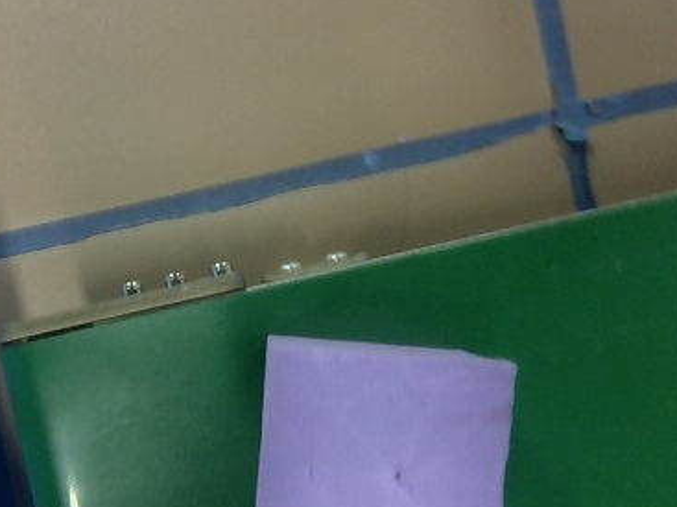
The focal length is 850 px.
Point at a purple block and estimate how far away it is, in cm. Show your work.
Position in the image: (382, 472)
Edge pixels: (259, 468), (504, 482)
Size in the image = sqrt((504 - 259)^2 + (482 - 468)^2) = 245 px
Actual size: about 7.1 cm
Distance = focal length * actual size / size in the image = 850 * 7.1 / 245 = 24.6 cm
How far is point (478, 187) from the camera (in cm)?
32.6
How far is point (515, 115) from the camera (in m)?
0.325
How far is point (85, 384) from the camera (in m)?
0.258
